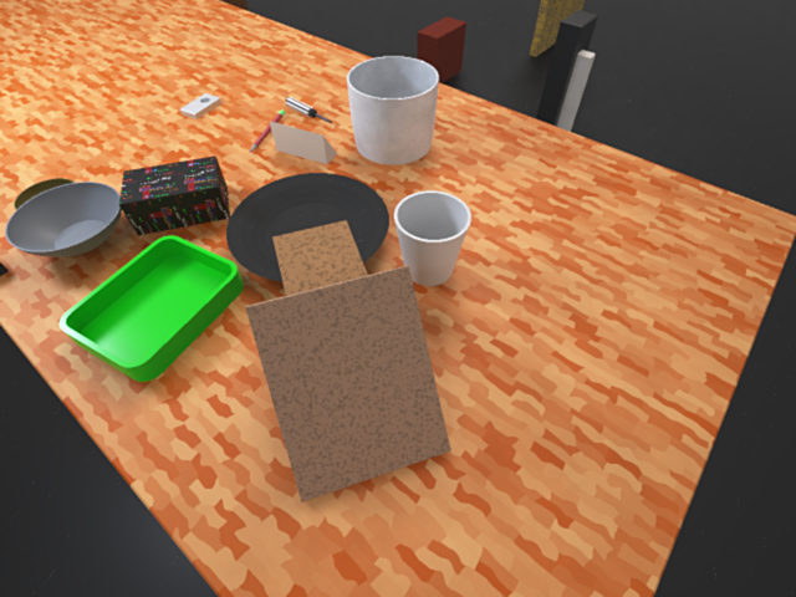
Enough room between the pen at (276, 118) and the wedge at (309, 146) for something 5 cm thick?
no
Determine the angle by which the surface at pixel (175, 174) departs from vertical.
90 deg
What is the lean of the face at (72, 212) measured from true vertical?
48 deg
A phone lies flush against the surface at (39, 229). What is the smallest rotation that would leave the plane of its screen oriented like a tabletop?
44 deg
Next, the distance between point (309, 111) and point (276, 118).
6 cm
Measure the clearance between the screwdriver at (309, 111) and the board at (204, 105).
12 cm
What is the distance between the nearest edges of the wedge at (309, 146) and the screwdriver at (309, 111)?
6 cm
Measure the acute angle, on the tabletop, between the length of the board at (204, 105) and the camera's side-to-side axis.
62 deg
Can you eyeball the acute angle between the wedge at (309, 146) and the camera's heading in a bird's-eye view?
65 deg
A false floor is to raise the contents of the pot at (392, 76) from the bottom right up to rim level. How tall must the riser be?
10 cm
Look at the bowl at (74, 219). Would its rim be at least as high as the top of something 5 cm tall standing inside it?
no
